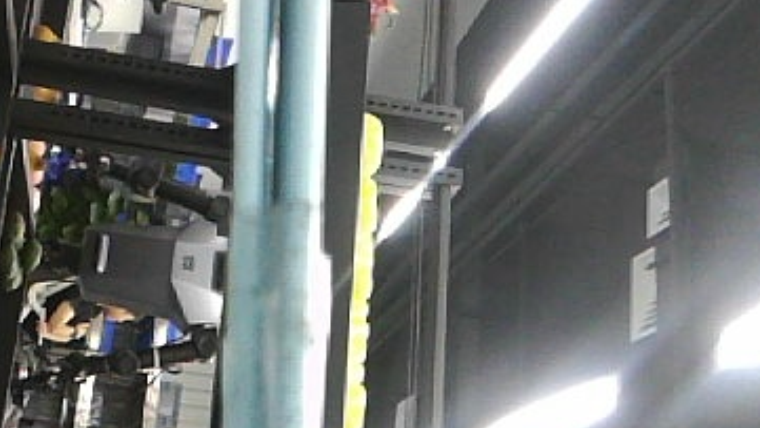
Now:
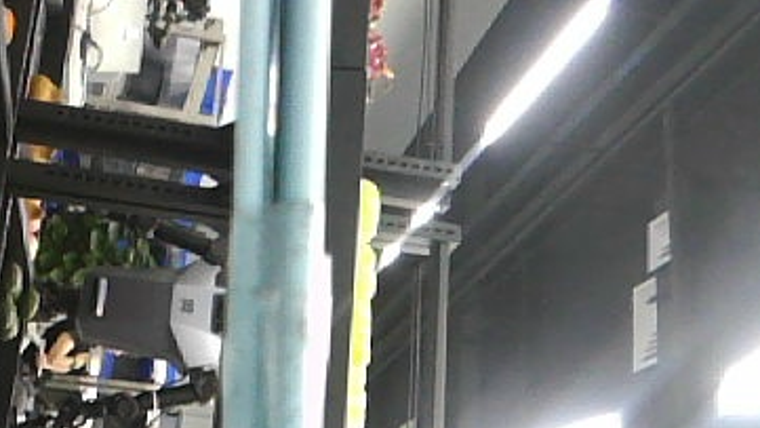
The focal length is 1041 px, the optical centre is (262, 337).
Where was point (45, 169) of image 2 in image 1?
[49, 109]
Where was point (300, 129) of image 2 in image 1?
moved
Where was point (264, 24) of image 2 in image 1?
moved
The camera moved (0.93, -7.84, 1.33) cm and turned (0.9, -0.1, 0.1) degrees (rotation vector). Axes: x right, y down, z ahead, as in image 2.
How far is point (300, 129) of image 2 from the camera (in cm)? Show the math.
Same point in image 1: it moved, so can't triangulate
Depth by eye ≈ 9.9 cm
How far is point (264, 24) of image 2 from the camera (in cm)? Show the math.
Same point in image 1: it moved, so can't triangulate
Depth by eye ≈ 9.9 cm
